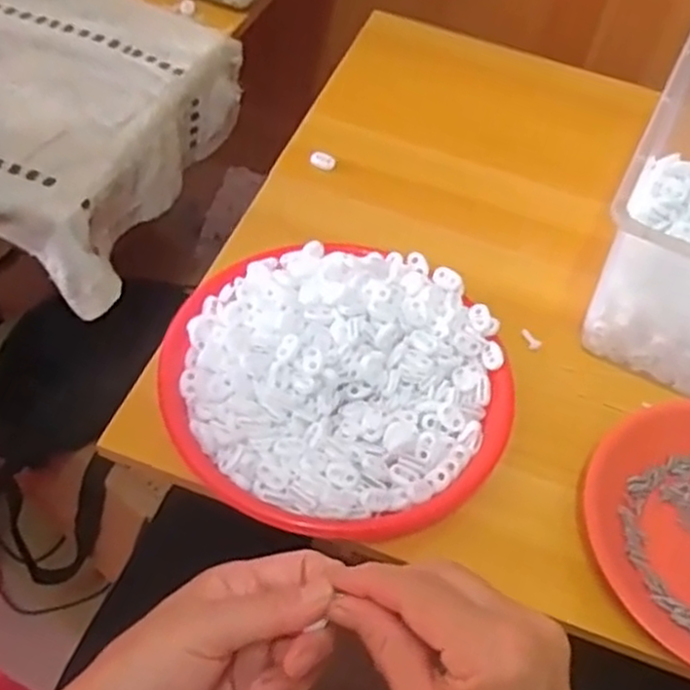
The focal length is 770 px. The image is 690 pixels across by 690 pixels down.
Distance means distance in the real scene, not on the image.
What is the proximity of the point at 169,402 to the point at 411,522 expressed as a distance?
17.7cm

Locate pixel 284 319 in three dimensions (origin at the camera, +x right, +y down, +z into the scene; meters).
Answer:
(-0.042, -0.017, 0.533)

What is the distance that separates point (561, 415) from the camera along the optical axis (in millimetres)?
565

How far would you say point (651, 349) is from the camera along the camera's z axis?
1.845 ft

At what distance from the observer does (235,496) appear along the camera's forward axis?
47.9cm

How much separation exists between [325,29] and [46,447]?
701 millimetres

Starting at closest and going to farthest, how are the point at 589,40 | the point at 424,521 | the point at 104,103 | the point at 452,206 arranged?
1. the point at 424,521
2. the point at 104,103
3. the point at 452,206
4. the point at 589,40

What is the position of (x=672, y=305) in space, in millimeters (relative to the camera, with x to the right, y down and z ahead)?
(239, -28, 564)

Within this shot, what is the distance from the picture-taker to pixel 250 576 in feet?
1.157

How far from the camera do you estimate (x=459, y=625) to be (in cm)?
27.9

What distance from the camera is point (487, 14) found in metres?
1.008

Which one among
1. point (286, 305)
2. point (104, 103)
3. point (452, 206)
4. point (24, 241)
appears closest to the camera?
point (286, 305)

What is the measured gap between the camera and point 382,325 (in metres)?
0.549

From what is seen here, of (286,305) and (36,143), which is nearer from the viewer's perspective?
(286,305)

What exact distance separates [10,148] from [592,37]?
27.76 inches

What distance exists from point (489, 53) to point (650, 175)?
0.233 m

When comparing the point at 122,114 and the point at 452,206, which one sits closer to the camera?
the point at 122,114

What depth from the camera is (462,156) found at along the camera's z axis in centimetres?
79.5

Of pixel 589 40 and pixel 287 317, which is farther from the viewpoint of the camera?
pixel 589 40

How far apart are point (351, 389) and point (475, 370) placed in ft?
0.296

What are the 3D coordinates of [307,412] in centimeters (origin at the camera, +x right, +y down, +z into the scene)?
(-2.5, 4.6, 51.4)

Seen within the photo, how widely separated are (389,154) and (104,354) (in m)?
0.346

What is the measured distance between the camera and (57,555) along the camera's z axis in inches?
36.58
